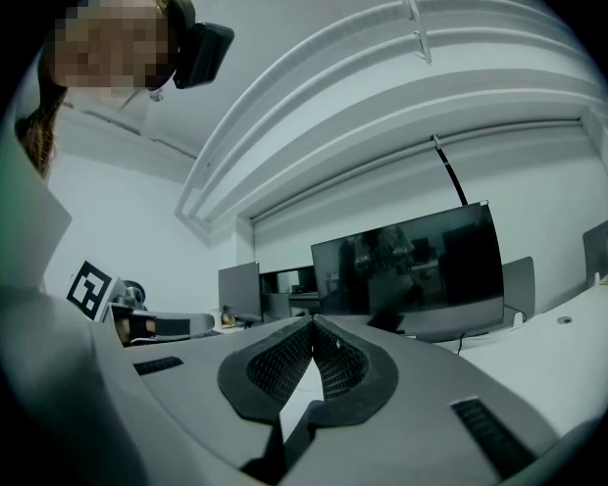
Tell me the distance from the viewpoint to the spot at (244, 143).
87.8 centimetres.
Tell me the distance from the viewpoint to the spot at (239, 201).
147.9 centimetres.
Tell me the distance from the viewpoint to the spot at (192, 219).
171.5 centimetres.
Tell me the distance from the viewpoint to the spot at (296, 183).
105.6 centimetres.
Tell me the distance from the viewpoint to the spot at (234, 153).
94.5 centimetres.
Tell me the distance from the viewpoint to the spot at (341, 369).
6.6 centimetres.
